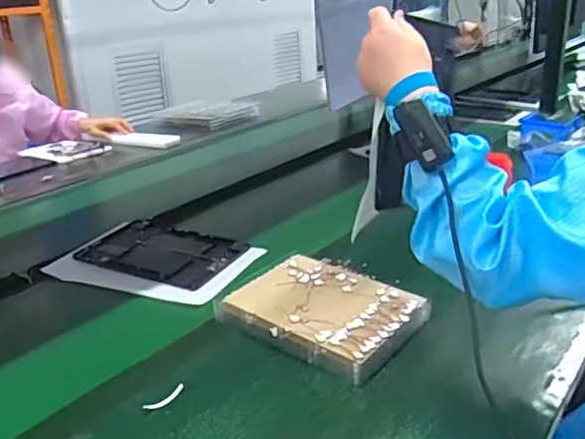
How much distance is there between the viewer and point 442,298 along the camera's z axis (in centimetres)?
76.8

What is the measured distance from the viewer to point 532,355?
2.349ft

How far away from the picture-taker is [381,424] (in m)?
0.559

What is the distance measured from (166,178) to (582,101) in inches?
52.52

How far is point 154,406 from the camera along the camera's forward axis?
583 mm

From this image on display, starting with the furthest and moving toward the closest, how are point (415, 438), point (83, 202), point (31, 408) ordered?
point (83, 202)
point (31, 408)
point (415, 438)

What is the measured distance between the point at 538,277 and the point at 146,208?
1.258m

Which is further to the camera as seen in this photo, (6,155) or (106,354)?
(6,155)

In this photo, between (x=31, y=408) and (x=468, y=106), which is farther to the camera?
(x=468, y=106)

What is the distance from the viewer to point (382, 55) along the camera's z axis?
2.192 ft

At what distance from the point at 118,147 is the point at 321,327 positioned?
45.01 inches

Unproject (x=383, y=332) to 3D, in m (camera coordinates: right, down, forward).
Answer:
(0.101, 0.126, 0.649)

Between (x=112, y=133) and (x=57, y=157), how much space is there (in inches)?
7.81

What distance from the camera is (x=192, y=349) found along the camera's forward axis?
2.213ft

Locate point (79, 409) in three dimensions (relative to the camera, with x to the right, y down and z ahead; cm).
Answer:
(-21.7, 19.3, 59.2)

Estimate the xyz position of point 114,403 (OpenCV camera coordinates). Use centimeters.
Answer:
(-18.2, 18.8, 59.4)

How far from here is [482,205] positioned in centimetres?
56.5

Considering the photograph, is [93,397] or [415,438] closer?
[415,438]

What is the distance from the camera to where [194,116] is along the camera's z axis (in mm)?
1856

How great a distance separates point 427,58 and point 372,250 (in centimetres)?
33.9

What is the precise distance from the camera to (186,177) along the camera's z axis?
1.666 metres

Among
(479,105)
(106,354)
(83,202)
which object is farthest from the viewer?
(479,105)

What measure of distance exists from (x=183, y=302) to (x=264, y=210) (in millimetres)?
572
